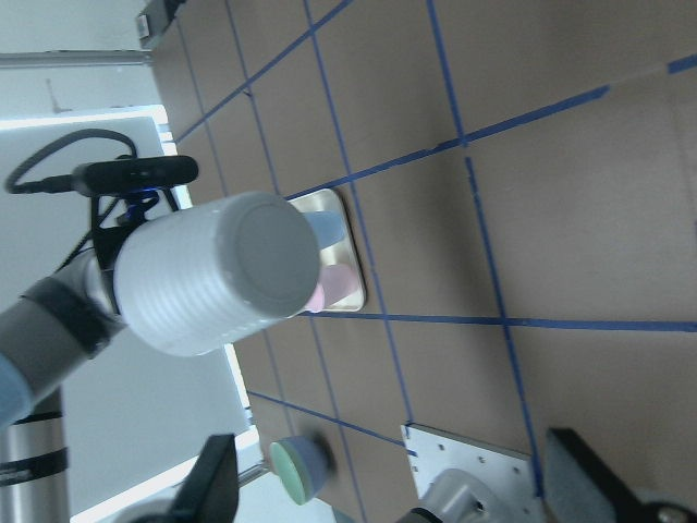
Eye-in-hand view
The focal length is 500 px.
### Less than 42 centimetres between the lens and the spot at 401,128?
No

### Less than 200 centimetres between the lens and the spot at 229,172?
Yes

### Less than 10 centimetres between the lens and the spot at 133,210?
No

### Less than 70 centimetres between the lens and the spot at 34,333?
Yes

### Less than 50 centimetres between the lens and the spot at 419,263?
No

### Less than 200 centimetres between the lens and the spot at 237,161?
Yes

